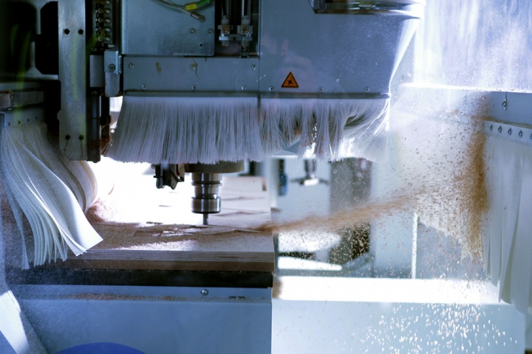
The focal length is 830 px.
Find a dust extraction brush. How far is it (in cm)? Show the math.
Pixel: (246, 129)
Edges: (115, 131), (386, 125)
Apparent span = sqrt((386 - 115)^2 + (131 - 125)^2) = 271 px
Physical span ≈ 56.4 cm
Depth = focal length * physical span / apparent span = 830 * 56.4 / 271 = 172.7 cm
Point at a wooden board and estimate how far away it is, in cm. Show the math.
Pixel: (187, 237)
Edges: (52, 265), (269, 219)
Apparent span = sqrt((269 - 52)^2 + (265 - 219)^2) = 222 px
Physical span ≈ 46.5 cm
Depth = focal length * physical span / apparent span = 830 * 46.5 / 222 = 173.9 cm
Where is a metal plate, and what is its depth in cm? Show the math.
Pixel: (191, 74)
Edges: (123, 73), (257, 74)
Apparent span = sqrt((257 - 123)^2 + (74 - 73)^2) = 134 px
Physical span ≈ 27.5 cm
Depth = focal length * physical span / apparent span = 830 * 27.5 / 134 = 170.3 cm
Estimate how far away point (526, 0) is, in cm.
184.8
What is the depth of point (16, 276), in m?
1.625
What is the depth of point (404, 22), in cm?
169.2
